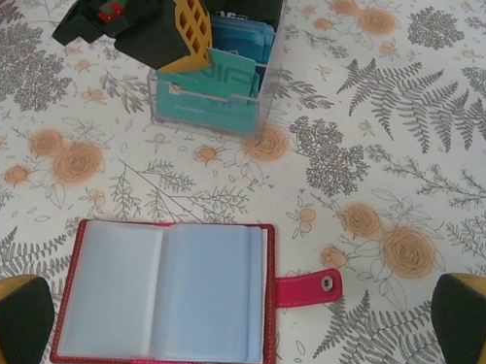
Measured against the claw, the holder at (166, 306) lies left.
The fingertips would come level with the holder after a forward move of 13.1cm.
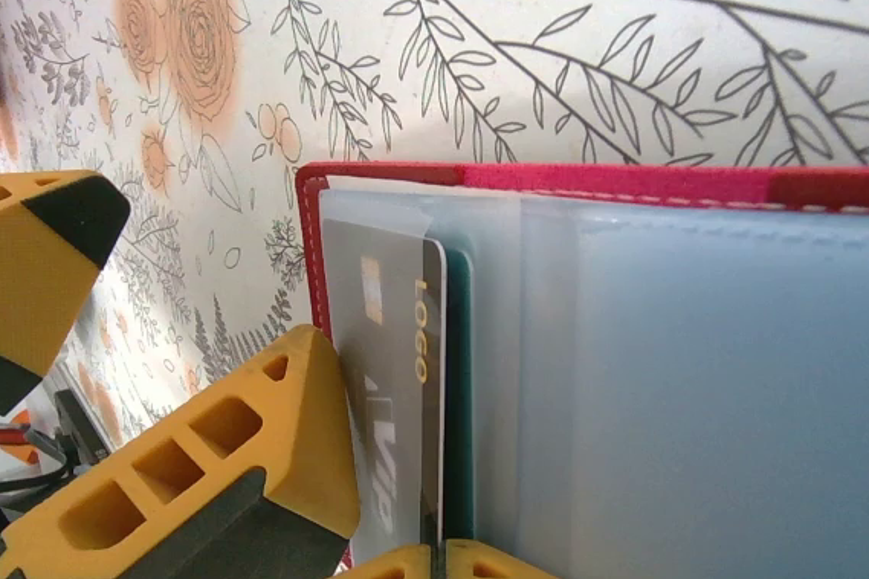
The fingertips would come level with the card at (388, 371) after a forward move of 2.9cm.
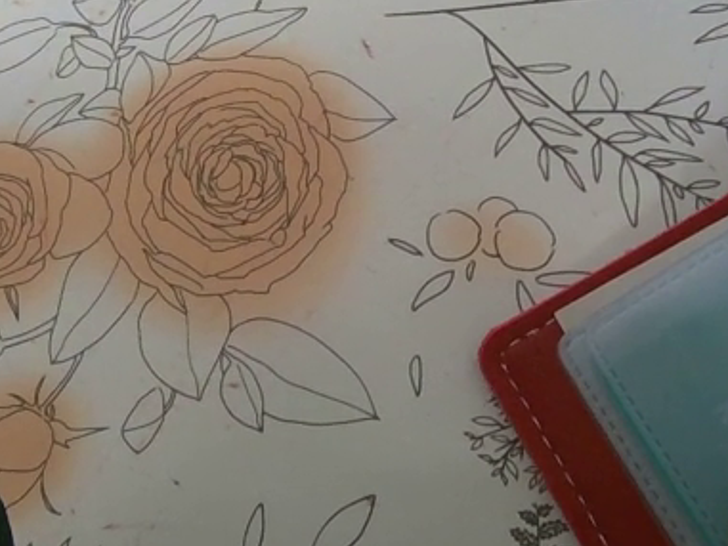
The fingertips would come level with the red card holder at (608, 466) after a forward move of 1.2cm.
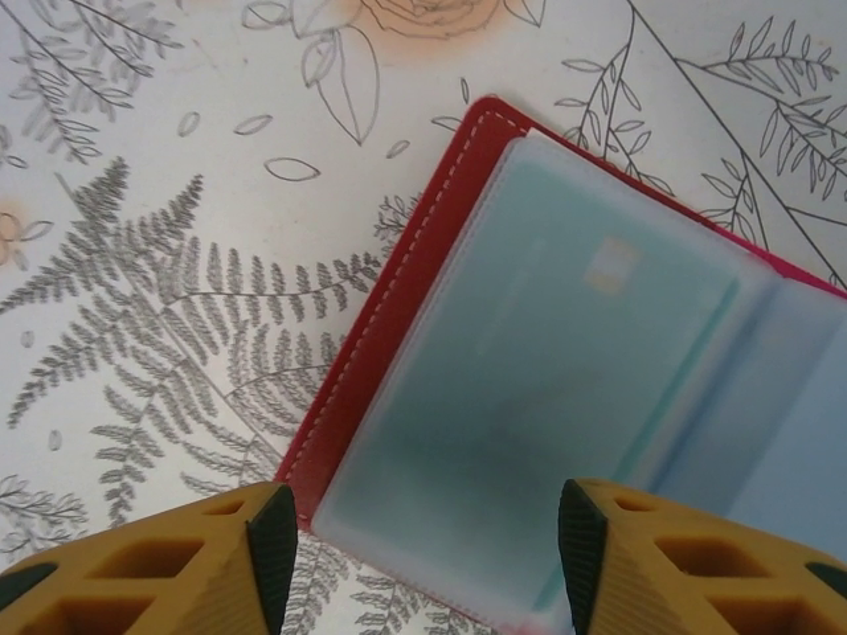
The fingertips would come level with the teal credit card at (556, 359) after a forward move of 2.7cm.
